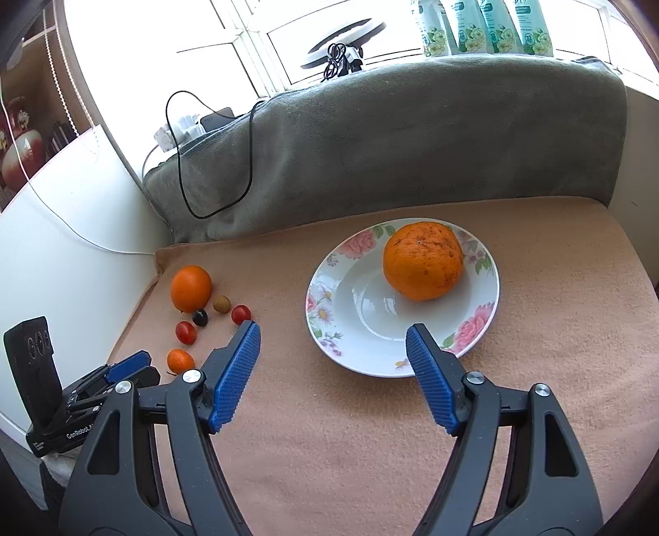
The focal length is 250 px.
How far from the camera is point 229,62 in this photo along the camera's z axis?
0.730 m

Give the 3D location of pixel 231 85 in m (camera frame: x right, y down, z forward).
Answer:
(-0.395, -0.691, 0.771)

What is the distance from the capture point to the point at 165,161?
41.3 centimetres

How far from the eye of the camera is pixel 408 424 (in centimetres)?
15.5

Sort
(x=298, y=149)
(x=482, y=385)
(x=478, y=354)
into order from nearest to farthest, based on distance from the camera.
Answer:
(x=482, y=385) → (x=478, y=354) → (x=298, y=149)

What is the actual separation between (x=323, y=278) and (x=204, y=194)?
0.265 m

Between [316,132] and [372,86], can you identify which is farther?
[316,132]

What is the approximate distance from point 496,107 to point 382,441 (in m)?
0.323

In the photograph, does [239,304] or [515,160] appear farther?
[239,304]

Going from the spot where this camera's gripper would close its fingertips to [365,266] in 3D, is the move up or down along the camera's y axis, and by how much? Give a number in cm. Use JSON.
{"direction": "up", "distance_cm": 3.1}

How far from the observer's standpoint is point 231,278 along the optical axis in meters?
0.380

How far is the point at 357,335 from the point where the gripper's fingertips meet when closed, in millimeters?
99

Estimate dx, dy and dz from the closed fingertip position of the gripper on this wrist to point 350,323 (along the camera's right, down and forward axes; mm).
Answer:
(17, 22, 104)

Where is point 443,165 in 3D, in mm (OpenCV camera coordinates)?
(129, -110, 259)

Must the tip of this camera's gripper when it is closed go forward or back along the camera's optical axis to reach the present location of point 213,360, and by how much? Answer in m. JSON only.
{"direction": "back", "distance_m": 0.045}

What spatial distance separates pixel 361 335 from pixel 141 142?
2.014ft

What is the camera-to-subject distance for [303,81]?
89.6cm

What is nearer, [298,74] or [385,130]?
[385,130]

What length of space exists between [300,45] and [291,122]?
90.9 cm

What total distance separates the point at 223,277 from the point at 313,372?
0.247 metres

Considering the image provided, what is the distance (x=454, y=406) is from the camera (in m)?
0.062

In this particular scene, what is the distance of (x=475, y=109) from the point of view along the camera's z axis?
0.196 m

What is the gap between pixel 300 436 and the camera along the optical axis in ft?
0.574

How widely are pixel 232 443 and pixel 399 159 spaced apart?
13.69 inches

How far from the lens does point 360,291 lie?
26.1cm

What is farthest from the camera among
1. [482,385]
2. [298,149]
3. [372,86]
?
[298,149]

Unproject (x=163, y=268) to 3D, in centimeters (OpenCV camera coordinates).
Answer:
(-38.7, 1.7, 49.5)
